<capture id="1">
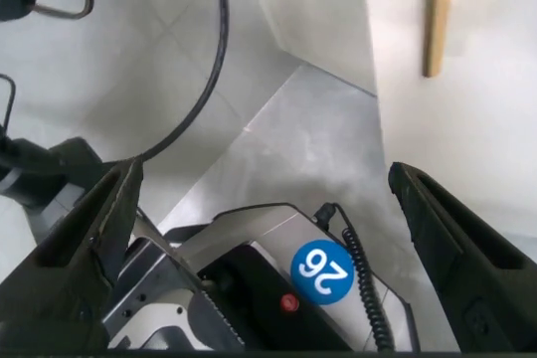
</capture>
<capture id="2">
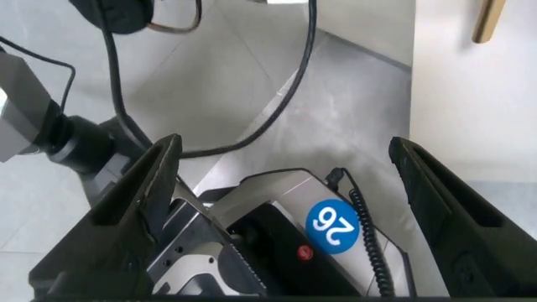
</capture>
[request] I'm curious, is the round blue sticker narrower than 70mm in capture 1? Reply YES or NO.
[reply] NO
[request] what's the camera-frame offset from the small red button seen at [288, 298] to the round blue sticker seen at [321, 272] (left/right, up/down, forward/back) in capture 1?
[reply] 50mm right, 42mm up, 5mm back
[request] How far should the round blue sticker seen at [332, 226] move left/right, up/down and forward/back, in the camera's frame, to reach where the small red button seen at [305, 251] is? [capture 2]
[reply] 50mm left, 49mm down, 3mm forward
